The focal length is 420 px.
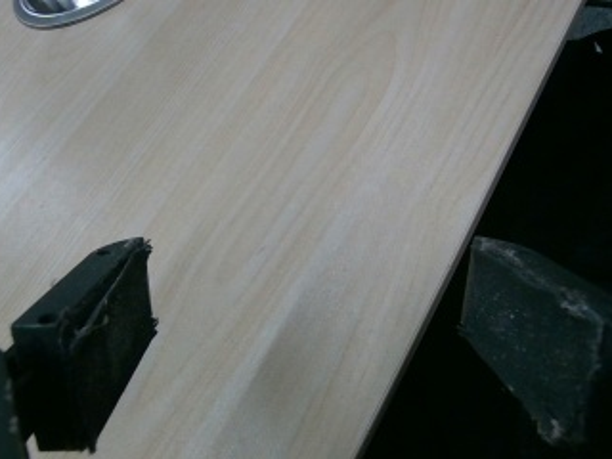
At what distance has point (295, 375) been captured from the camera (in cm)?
12.2

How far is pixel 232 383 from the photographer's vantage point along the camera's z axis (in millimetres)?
125

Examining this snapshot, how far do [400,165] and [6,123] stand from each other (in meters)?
0.214

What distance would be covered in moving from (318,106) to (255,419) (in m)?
0.116

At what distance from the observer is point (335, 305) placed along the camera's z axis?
0.422 feet

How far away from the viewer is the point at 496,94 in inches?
5.84

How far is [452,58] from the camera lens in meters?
0.160

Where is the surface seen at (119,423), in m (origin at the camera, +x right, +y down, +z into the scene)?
(-0.060, 0.062, 0.128)

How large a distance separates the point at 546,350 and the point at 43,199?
198mm

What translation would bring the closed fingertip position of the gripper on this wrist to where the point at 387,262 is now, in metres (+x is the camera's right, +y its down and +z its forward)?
(0.024, 0.003, 0.017)

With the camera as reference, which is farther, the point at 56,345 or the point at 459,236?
the point at 459,236

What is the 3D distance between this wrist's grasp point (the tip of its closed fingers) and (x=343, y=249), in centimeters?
2.5

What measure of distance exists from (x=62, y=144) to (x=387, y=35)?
0.527 ft

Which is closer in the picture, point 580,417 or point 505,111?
point 580,417

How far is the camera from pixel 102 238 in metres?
0.163

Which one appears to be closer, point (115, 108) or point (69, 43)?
point (115, 108)

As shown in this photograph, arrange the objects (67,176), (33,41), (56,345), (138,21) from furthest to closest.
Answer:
(33,41) → (138,21) → (67,176) → (56,345)

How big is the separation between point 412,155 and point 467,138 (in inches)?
0.74

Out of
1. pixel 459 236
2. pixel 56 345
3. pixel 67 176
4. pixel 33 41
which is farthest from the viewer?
pixel 33 41

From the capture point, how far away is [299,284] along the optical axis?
13.4 centimetres

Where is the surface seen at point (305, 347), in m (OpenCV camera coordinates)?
(-0.001, 0.035, 0.125)

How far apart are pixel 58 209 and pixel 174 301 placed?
0.267 ft

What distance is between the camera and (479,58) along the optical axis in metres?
0.157

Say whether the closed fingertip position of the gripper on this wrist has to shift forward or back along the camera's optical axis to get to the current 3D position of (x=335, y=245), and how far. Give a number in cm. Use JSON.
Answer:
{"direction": "forward", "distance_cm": 2.3}

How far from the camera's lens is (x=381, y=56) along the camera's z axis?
16.9 cm

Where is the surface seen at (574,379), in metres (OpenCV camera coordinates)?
(0.041, 0.023, 0.067)

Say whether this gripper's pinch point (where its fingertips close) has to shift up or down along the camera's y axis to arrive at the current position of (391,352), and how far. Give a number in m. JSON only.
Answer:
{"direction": "down", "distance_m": 0.027}
